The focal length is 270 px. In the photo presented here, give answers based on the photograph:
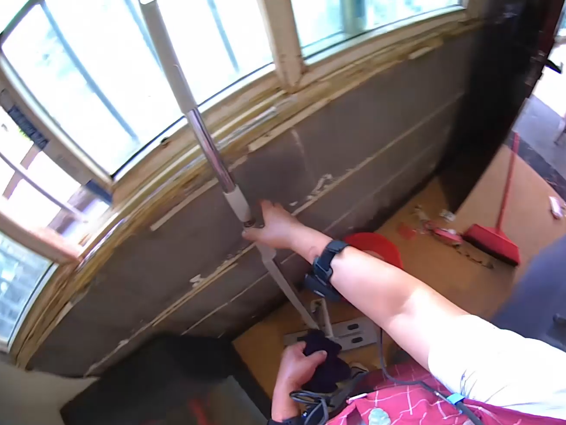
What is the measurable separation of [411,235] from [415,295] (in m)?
1.038

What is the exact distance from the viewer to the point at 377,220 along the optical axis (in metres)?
1.208

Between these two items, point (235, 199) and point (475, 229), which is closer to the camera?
point (235, 199)

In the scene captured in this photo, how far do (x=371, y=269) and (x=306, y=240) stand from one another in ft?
0.381

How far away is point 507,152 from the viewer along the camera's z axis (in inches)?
47.17

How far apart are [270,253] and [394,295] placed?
0.367 metres

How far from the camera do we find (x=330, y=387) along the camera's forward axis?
53.0cm

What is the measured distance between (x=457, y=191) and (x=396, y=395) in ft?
5.455

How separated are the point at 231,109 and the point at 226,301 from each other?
0.721m

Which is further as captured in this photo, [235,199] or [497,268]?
[497,268]

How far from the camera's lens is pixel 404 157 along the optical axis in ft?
2.981

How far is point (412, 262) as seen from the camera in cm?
114.9

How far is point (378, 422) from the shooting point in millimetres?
191

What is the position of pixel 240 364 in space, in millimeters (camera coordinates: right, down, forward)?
(-220, 689, 1059)

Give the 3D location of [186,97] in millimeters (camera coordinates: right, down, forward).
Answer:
(-151, -166, 352)

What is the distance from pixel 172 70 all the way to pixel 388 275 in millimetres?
405

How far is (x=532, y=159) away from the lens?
1.107 meters

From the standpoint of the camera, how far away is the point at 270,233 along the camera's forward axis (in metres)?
0.450

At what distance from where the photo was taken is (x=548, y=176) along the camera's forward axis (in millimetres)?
1017

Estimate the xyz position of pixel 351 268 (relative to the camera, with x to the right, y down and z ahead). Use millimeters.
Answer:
(91, 77, 346)
